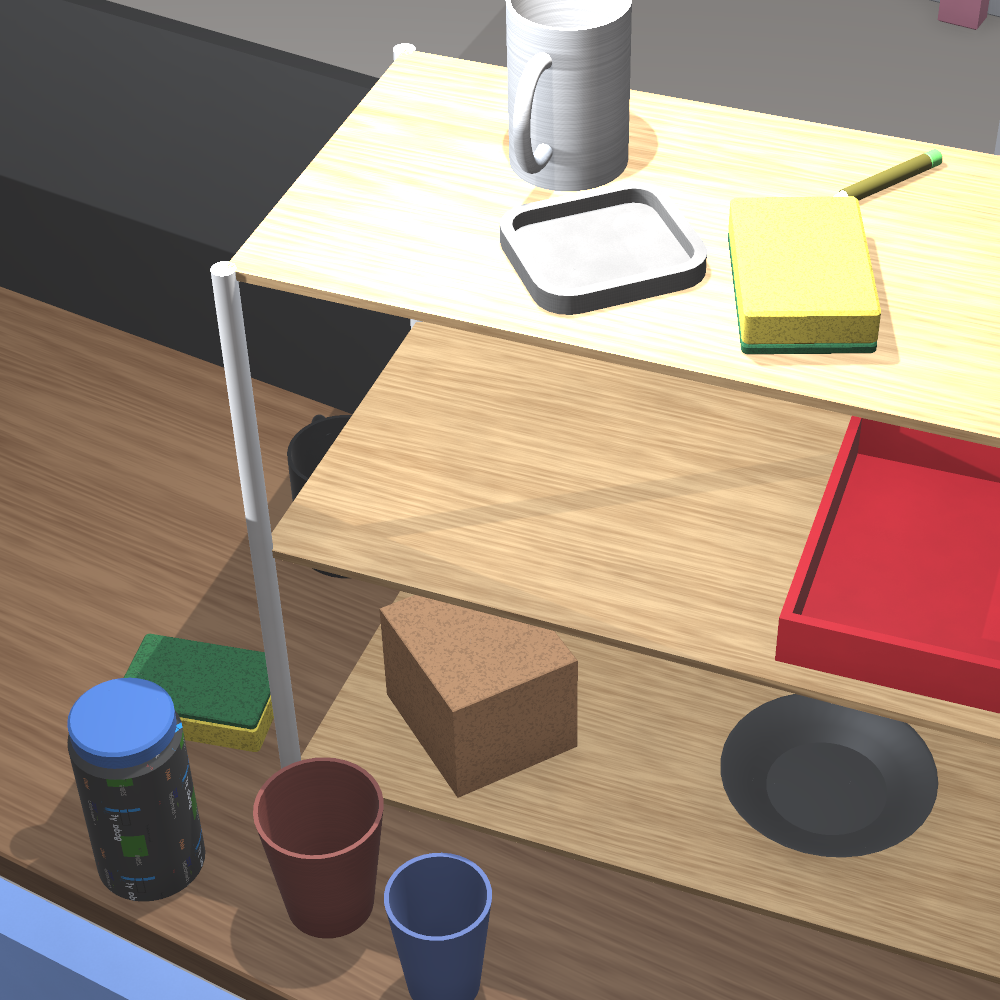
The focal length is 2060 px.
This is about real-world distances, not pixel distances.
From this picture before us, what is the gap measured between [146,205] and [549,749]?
914mm

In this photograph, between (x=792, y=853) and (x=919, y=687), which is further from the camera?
(x=792, y=853)

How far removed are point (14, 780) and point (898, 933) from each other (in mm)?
620

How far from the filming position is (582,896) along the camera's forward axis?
1371 mm

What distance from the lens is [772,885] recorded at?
1.366 meters

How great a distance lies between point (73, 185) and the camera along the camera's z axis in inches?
84.89

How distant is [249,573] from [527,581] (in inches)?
15.53

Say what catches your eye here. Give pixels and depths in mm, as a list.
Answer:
- tray [602, 248]: 1162 mm
- sponge [802, 276]: 1096 mm

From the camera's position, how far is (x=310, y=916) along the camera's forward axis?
1331mm

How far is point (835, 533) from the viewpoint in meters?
1.298

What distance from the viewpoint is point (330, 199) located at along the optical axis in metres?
1.210

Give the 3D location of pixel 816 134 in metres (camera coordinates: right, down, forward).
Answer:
(0.192, -0.222, 1.251)

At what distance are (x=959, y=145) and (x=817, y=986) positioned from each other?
2417mm

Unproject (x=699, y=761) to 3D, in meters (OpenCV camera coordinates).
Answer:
(0.140, 0.184, 1.447)

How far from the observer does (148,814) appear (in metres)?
1.312

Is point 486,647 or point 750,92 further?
point 750,92

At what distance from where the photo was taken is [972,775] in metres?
1.433

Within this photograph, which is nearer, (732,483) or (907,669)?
(907,669)
